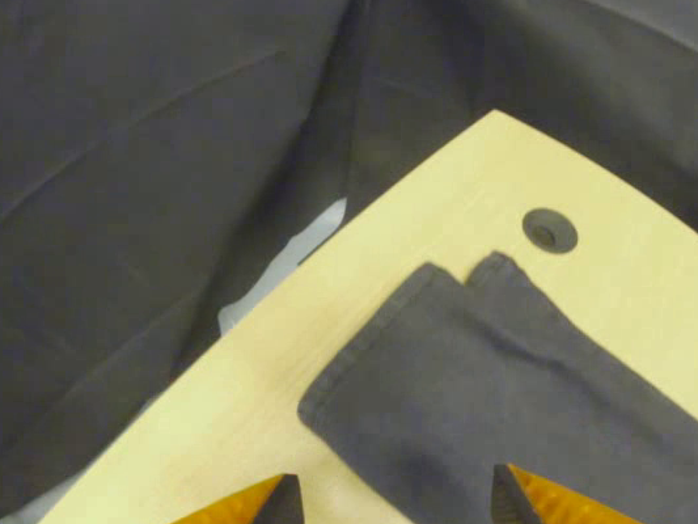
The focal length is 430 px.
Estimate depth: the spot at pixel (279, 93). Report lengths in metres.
0.797
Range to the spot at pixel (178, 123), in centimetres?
64.8
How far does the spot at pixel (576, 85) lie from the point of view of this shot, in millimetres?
564
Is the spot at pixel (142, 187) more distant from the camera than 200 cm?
no
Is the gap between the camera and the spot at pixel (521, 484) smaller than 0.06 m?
no
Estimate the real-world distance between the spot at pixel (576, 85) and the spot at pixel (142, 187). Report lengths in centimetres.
74.6
